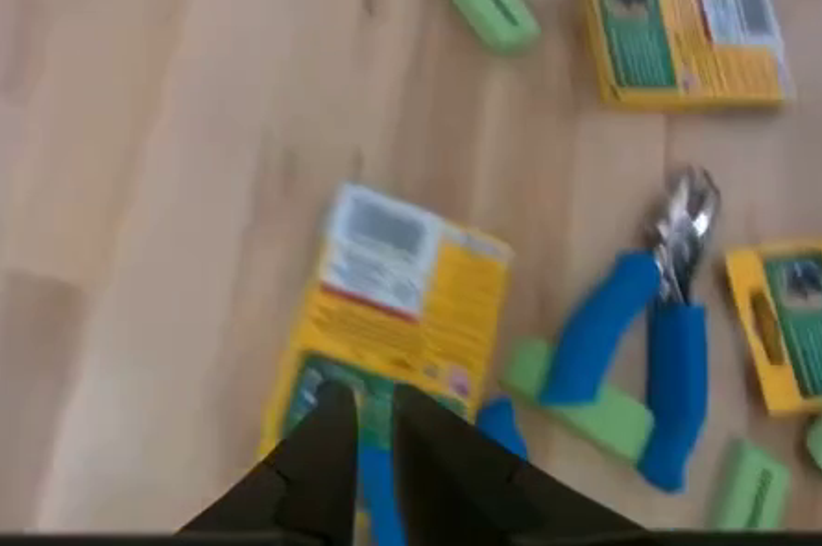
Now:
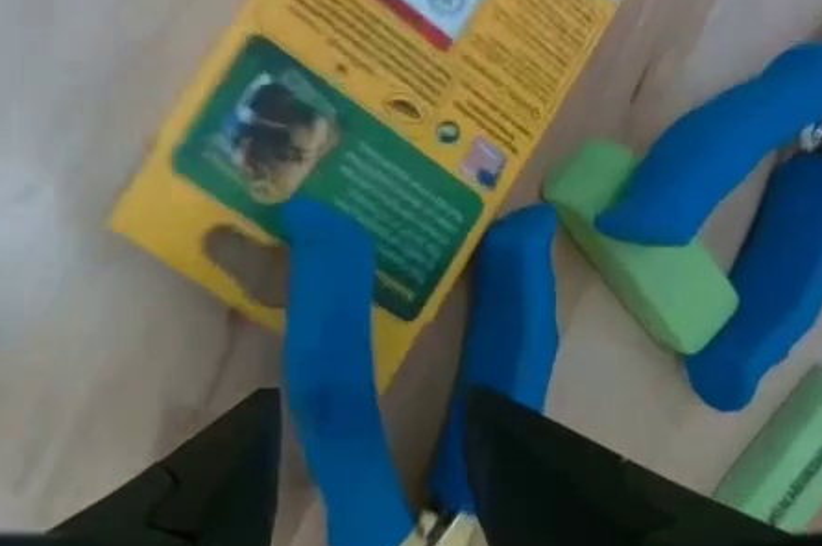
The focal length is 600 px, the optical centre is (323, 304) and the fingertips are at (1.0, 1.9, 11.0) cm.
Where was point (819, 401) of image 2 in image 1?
[740, 463]
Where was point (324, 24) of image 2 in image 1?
[342, 332]
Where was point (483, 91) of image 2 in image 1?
[444, 339]
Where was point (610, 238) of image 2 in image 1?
[553, 405]
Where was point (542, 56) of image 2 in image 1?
[472, 307]
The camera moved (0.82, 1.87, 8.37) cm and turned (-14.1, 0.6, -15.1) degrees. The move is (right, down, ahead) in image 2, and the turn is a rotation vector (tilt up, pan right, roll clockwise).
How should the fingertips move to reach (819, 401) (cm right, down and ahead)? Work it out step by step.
In image 1: (740, 463)
Lens distortion: small
With the camera's turn undone = (740, 463) rotated by (14.1, -0.6, 15.1) degrees = (675, 408)
Parallax in x = 675 - 819 = -144 px
Pixels from centre = 675 - 323 = 352 px
Depth = (focal length * move right - pixels from centre * move ahead) / parallax = (600 * 0.82 - 352 * 8.37) / (-144) = (492 - 2946.24) / (-144) = -2454.24 / (-144) = 17.0 cm
Right of the camera ~ 14.3 cm
Down from the camera ~ 2.8 cm
From the fingertips = (right, down, depth) - fingertips = (14.3, 2.8, 17.0) - (1.0, 1.9, 11.0) = (13.3, 0.9, 6.0) cm
Between the fingers? no
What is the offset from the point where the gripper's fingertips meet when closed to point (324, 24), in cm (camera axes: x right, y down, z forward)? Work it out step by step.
In image 1: (342, 332)
Lens distortion: small
With the camera's turn undone = (342, 332) rotated by (14.1, -0.6, 15.1) degrees = (348, 188)
Parallax in y = 188 - 24 = 164 px
Pixels from centre = 188 - 304 = -116 px
Depth = (focal length * move down - pixels from centre * move ahead) / parallax = (600 * 1.87 - (-116) * 8.37) / 164 = (1122 - (-970.92)) / 164 = 2092.92 / 164 = 12.8 cm
Right of the camera = (x - centre x) * depth / focal length = (324 - 323) * 12.8 / 600 = 0.0 cm
Down from the camera = (y - centre y) * depth / focal length = (24 - 304) * 12.8 / 600 = -6.0 cm
From the fingertips = (right, down, depth) - fingertips = (0.0, -6.0, 12.8) - (1.0, 1.9, 11.0) = (-1.0, -7.9, 1.8) cm
Between the fingers? no
